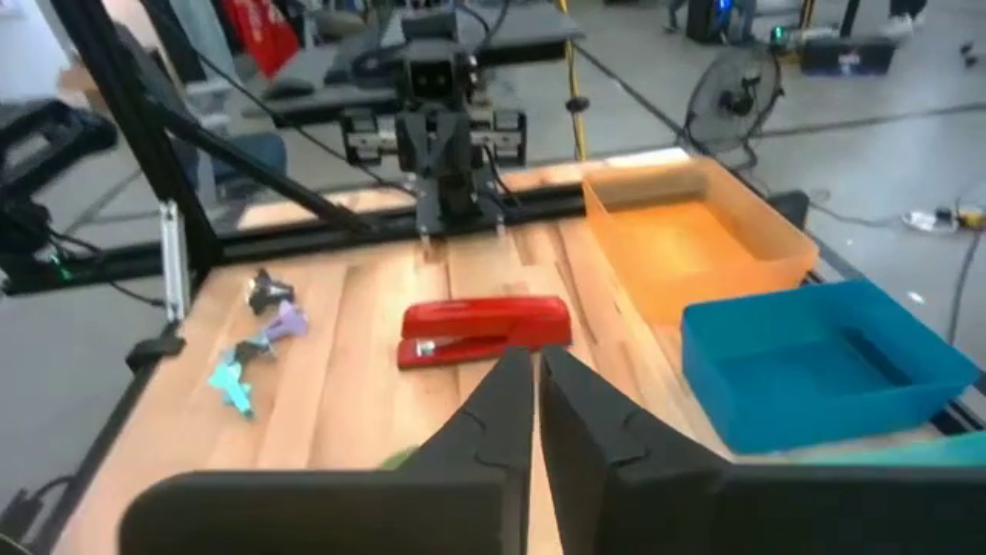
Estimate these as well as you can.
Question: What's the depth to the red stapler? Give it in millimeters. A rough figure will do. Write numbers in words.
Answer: Five hundred millimetres

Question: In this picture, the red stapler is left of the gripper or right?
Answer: Left

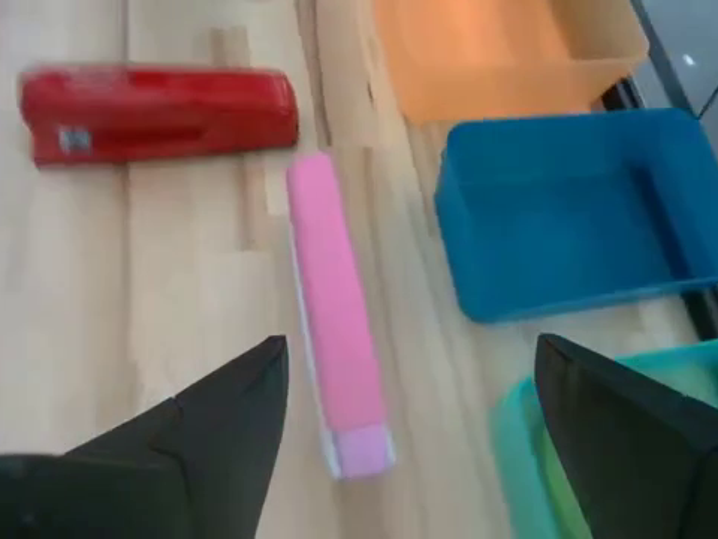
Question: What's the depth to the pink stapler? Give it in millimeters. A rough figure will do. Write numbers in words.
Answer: Two hundred fifty-seven millimetres

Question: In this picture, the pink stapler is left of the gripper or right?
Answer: Left

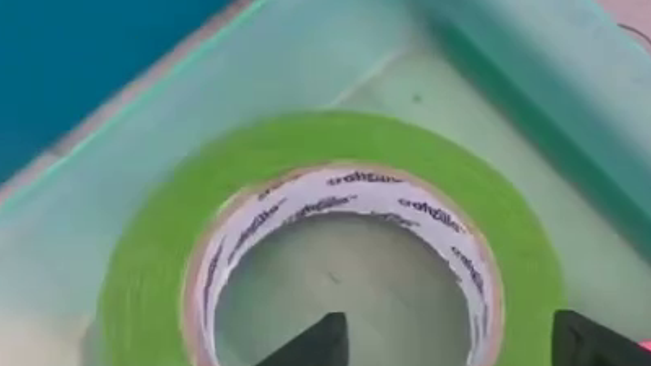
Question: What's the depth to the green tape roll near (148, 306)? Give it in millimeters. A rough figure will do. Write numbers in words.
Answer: One hundred thirty-six millimetres

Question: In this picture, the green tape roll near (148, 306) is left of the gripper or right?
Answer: Left

